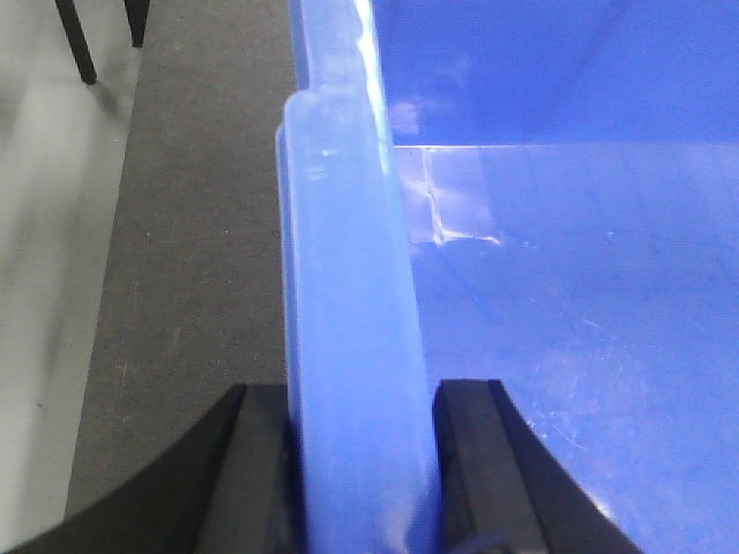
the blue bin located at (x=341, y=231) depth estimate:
9.5 cm
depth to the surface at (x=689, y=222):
33.1 cm
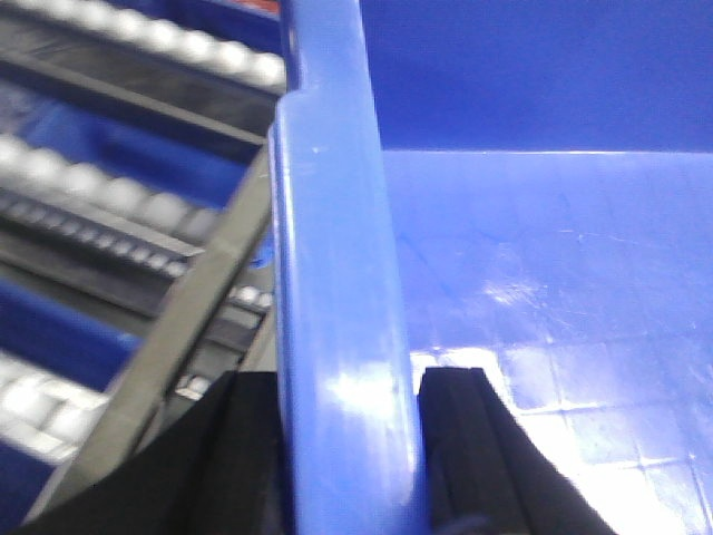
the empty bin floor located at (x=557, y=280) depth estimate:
30.1 cm
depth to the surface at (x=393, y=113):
28.8 cm
